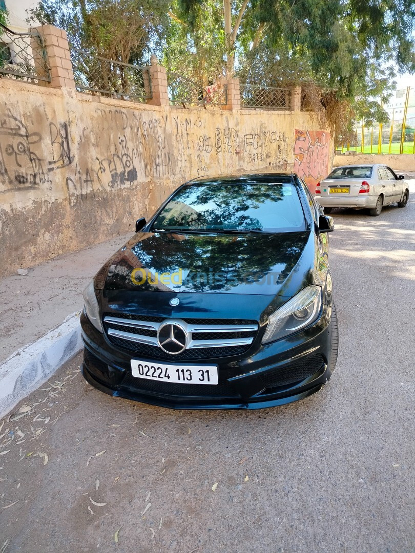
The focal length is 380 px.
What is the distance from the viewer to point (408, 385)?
9.07ft

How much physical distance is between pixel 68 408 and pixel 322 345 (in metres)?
1.84

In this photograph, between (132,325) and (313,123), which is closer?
(132,325)

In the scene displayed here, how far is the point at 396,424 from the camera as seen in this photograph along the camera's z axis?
7.80ft

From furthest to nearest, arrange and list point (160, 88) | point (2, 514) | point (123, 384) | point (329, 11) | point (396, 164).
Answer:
1. point (396, 164)
2. point (329, 11)
3. point (160, 88)
4. point (123, 384)
5. point (2, 514)

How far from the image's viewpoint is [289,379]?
2266 mm

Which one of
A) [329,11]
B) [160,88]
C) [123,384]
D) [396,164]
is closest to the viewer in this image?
[123,384]

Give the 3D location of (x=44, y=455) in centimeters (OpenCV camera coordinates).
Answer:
(-100, 110, 231)

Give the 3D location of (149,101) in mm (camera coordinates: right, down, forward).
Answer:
(-1382, -4169, 8992)

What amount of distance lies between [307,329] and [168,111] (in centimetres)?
833

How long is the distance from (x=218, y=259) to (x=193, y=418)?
111cm

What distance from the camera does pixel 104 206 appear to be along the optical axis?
24.4 feet

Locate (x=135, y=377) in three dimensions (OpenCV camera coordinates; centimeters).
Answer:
(-44, 62, 232)

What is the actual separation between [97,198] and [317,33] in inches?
415

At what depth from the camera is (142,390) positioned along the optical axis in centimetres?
235

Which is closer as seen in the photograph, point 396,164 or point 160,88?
point 160,88

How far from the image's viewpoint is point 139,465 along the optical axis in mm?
2195

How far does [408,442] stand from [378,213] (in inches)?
347

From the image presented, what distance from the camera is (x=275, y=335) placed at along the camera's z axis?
219 cm

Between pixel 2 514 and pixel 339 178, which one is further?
pixel 339 178

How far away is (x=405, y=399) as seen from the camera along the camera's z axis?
2613 millimetres

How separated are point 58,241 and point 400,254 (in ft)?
18.8

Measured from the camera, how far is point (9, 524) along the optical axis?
1873 mm
